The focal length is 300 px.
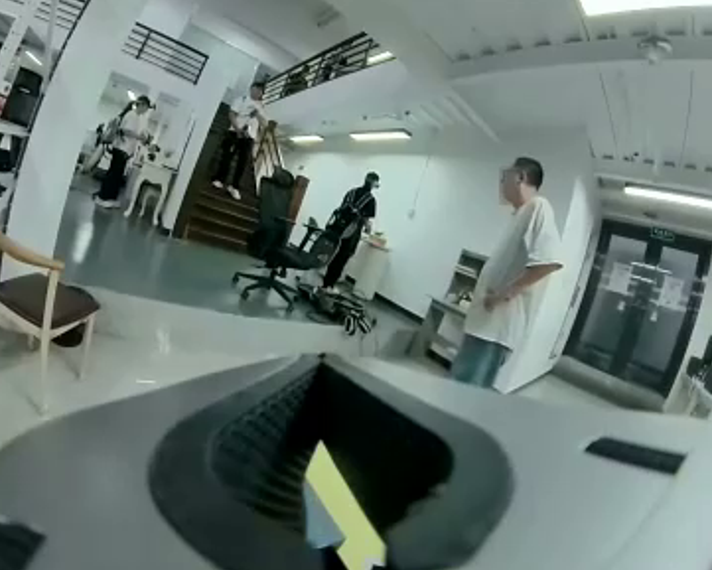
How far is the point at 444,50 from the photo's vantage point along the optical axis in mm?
1963

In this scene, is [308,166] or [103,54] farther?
[308,166]

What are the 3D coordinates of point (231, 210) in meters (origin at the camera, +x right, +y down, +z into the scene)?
(-1.568, -0.909, 3.448)

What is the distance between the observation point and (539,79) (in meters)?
1.902

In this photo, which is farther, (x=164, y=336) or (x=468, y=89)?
(x=468, y=89)

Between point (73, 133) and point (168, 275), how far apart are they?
3.961 ft

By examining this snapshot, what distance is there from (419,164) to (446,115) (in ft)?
2.454

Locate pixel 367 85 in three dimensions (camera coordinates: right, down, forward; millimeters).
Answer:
(195, -2317, 2986)

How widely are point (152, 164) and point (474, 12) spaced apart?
141.54 inches

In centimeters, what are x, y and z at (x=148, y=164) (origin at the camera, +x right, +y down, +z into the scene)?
(-244.4, -132.8, 278.7)

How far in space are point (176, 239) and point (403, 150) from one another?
10.433ft

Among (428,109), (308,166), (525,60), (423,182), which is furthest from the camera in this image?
(308,166)

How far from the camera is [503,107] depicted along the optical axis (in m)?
2.507

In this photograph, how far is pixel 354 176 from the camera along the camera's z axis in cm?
439.3

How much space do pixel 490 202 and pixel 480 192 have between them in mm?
176

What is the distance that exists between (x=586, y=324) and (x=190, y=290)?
5312mm

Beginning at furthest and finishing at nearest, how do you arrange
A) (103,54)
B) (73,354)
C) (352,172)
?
(352,172) > (73,354) > (103,54)

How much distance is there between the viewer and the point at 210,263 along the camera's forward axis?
2626mm

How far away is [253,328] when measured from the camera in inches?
77.15

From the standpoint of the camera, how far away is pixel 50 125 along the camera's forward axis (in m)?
0.781

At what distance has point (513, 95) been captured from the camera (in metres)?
2.255

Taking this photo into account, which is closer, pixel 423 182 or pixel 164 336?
pixel 164 336

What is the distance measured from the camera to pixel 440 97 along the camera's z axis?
275.7 centimetres
